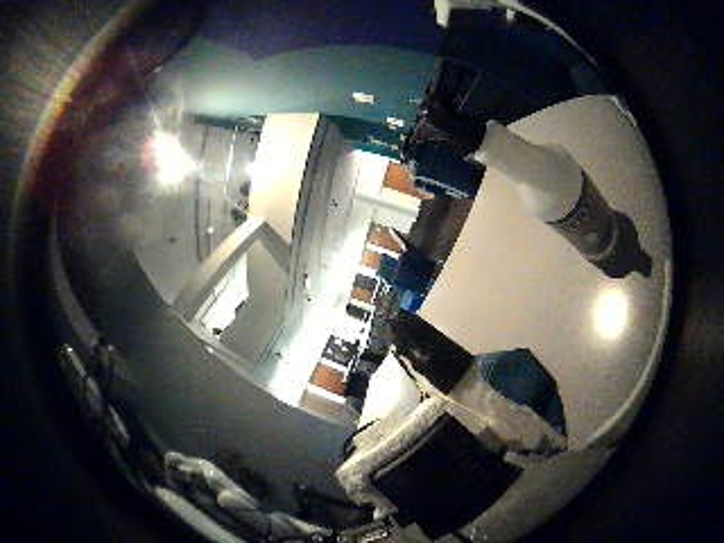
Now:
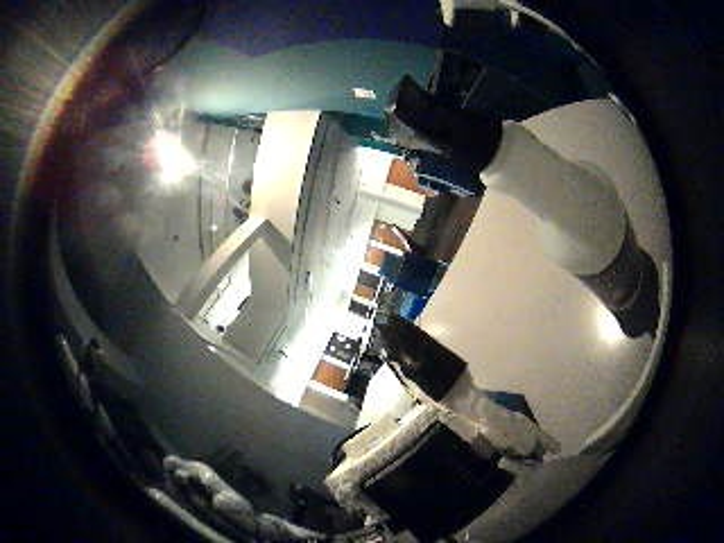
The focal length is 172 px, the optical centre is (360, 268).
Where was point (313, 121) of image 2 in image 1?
[312, 124]
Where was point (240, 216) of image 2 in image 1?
[239, 217]
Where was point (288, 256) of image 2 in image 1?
[286, 258]
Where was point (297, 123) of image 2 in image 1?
[297, 125]
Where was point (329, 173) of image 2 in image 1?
[327, 176]
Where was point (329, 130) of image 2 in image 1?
[327, 133]
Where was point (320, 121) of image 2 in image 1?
[318, 124]
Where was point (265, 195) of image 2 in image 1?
[264, 197]
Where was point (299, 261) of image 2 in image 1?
[297, 263]
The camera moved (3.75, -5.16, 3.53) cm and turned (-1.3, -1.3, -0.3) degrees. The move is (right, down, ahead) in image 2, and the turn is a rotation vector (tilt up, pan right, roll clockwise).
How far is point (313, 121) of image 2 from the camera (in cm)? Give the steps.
In image 1: (312, 124)
Lens distortion: too large to triangulate
Estimated depth ≈ 273.6 cm
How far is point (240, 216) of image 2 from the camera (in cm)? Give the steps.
In image 1: (239, 217)
Lens distortion: too large to triangulate
Estimated depth ≈ 399.2 cm
